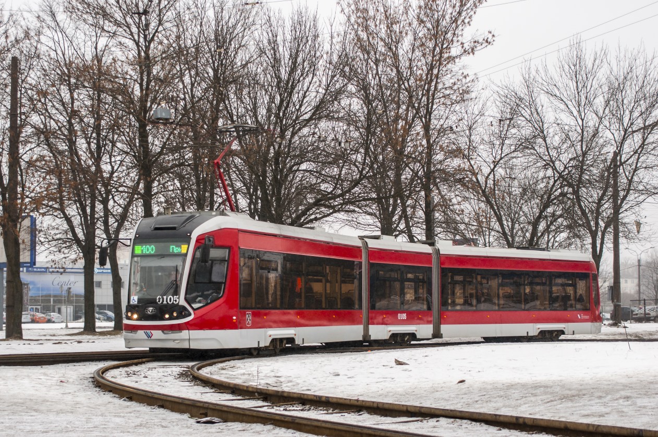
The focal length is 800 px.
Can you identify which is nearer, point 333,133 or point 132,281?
point 132,281

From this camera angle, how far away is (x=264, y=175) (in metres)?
28.0

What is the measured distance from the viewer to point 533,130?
36656 mm

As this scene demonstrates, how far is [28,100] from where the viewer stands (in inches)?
1057

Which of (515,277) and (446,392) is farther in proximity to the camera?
(515,277)

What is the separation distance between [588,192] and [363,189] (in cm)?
1317

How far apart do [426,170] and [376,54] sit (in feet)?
15.3

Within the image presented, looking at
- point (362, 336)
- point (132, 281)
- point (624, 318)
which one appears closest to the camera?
point (132, 281)

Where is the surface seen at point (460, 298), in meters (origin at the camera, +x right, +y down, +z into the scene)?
(3.87, 2.36, 23.50)

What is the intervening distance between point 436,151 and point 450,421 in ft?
69.1

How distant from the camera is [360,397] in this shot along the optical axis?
976 centimetres

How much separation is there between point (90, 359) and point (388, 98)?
16.0 metres

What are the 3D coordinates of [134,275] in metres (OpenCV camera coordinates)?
(-4.00, 1.16, 16.39)

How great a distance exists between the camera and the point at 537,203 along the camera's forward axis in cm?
3950

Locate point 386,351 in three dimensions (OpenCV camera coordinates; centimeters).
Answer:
(126, 289, 1736)

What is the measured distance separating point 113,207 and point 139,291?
15180 millimetres

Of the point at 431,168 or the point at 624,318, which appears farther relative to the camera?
the point at 624,318

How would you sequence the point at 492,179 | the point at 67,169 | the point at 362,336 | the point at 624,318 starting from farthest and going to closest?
the point at 624,318, the point at 492,179, the point at 67,169, the point at 362,336

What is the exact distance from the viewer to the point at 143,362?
15.6 metres

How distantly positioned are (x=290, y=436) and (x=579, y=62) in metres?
32.7

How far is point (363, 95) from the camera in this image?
93.8ft

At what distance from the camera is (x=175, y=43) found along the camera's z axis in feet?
88.5

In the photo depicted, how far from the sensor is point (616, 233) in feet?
110
